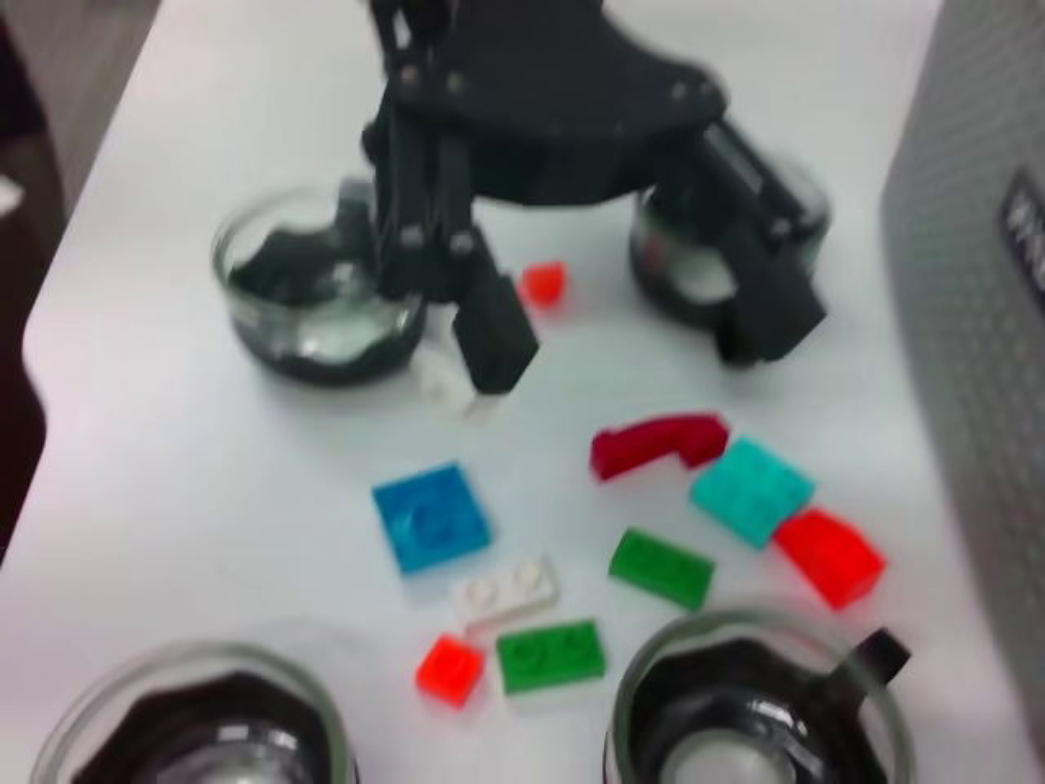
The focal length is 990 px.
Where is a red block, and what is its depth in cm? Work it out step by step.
Pixel: (843, 567)
Endpoints: (807, 577), (854, 530)
Size in pixels = √((854 − 807)² + (577 − 530)²) = 66 px
True size ≈ 2.2 cm
Depth = focal length × true size / size in pixels = 990 × 2.2 / 66 = 33.0 cm
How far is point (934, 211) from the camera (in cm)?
35.4
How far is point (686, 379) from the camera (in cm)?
38.1
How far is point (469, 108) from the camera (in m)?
0.227
